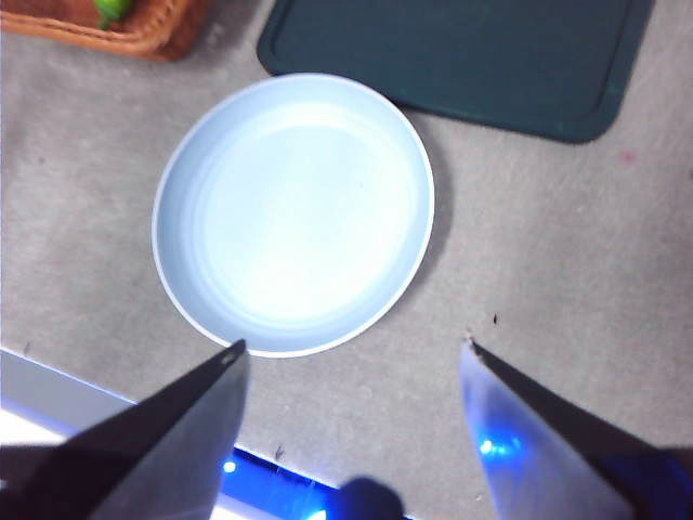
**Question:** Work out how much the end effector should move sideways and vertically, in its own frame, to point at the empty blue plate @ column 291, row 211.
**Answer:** 47 mm left, 26 mm down

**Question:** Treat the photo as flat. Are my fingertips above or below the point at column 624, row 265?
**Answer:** Below

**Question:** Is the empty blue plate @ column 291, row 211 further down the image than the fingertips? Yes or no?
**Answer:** No

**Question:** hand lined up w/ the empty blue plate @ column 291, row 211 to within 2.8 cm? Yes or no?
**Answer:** No

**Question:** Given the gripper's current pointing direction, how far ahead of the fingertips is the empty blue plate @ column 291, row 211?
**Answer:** 244 mm

